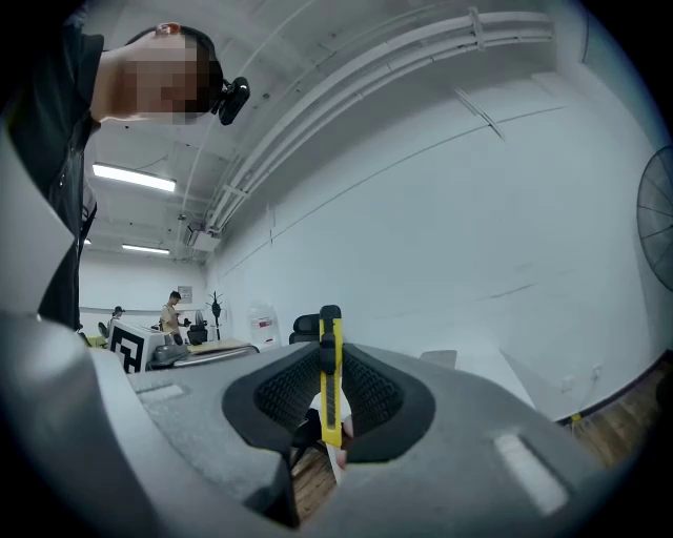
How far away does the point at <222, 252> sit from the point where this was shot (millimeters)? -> 3682 mm or so.
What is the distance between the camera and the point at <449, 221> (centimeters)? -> Close to 85.4 cm.
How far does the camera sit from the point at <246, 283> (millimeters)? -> 2508 mm from the camera.
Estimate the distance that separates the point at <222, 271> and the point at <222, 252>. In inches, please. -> approx 20.6 in
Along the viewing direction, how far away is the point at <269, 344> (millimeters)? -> The point at <269, 344> sits about 1731 mm away.
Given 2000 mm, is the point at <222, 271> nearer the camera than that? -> no
